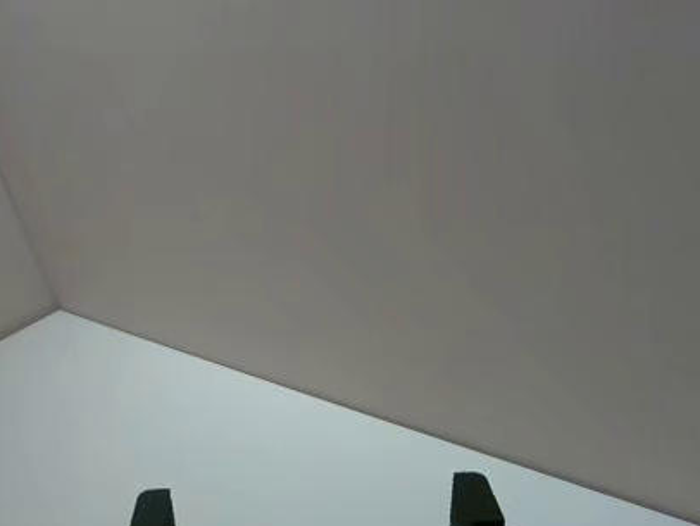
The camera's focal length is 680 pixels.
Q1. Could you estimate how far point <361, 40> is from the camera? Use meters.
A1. 0.395 m

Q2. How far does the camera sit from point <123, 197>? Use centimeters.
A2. 63.1 cm

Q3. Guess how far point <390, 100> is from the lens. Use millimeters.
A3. 401 mm

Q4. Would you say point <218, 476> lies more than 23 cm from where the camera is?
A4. yes

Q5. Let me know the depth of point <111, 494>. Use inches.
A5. 19.8 in

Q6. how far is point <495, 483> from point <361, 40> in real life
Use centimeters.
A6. 29.1 cm

